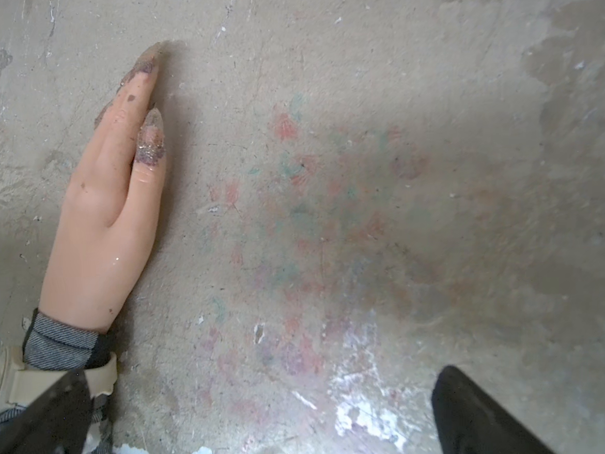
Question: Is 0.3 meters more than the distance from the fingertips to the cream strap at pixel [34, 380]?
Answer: yep

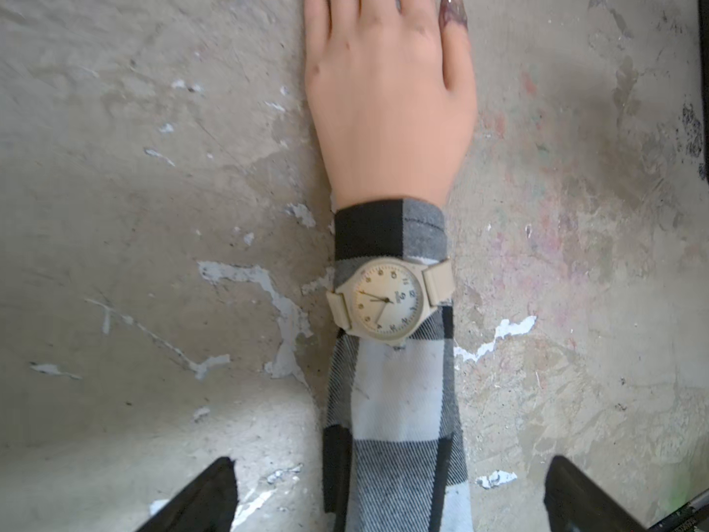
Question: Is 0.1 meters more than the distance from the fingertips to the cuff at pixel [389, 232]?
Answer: yep

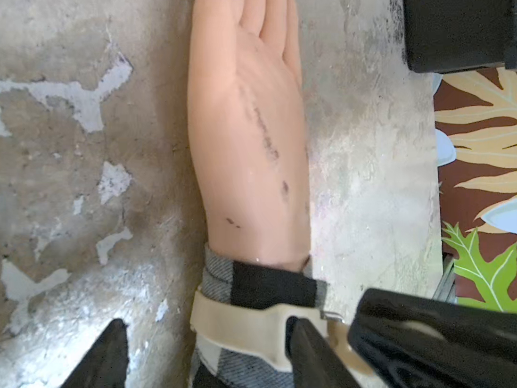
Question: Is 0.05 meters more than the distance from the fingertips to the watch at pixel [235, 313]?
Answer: yep

